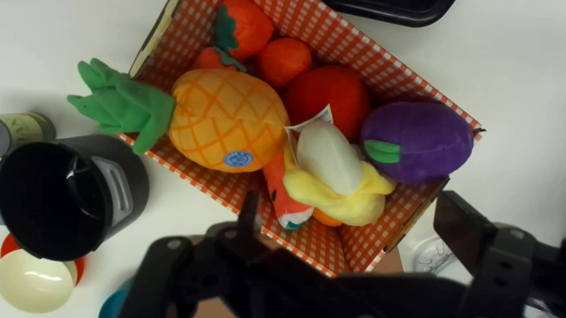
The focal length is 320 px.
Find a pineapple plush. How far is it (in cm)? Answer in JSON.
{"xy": [230, 119], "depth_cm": 23.6}
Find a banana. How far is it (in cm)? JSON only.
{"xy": [329, 159], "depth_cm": 23.7}
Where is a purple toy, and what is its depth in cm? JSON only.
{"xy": [415, 139], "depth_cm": 24.4}
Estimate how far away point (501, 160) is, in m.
0.370
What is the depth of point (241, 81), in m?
0.250
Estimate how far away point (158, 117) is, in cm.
24.1
